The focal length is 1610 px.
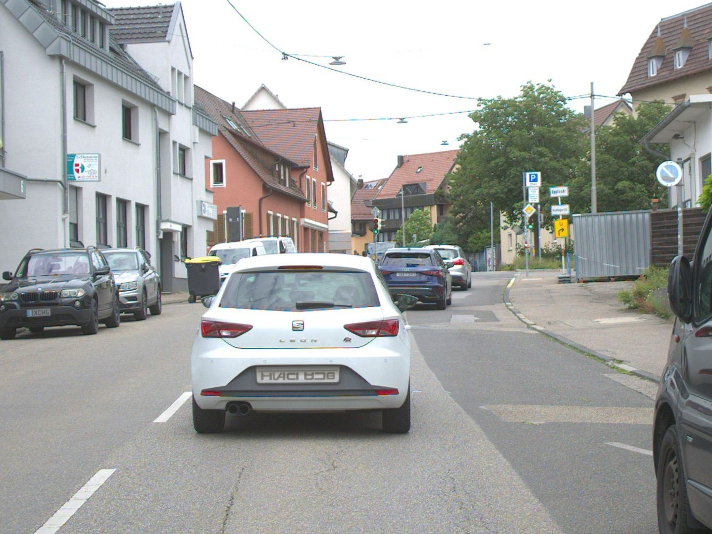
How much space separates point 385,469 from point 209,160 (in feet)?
173

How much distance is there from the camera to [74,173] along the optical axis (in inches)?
1814

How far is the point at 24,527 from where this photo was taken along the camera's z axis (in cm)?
881

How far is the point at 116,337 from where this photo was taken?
28.4m

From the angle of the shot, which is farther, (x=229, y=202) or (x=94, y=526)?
(x=229, y=202)

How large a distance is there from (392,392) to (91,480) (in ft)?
8.18

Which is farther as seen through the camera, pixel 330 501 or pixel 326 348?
pixel 326 348

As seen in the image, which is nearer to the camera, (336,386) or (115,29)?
(336,386)

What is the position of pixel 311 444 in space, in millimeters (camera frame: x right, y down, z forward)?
(-337, 1339, 12262)

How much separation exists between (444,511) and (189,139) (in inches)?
2037

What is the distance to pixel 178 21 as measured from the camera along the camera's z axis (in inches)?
2387

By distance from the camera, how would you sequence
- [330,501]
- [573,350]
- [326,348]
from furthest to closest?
[573,350] > [326,348] > [330,501]

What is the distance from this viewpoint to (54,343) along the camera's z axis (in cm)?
2756

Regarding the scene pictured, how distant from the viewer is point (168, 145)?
57049mm

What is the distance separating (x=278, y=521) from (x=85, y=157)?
3860 centimetres

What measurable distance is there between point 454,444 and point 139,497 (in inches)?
136

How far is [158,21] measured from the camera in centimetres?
6091

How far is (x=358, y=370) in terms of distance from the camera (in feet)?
39.0

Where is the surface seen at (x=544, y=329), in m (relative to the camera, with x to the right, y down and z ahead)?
(3.42, 1.13, 29.22)

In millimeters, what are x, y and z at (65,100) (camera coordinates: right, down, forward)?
(-8280, -4707, 45958)

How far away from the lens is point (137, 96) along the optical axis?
5307cm

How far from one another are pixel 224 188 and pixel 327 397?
67.1m

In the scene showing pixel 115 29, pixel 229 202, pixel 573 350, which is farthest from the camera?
pixel 229 202
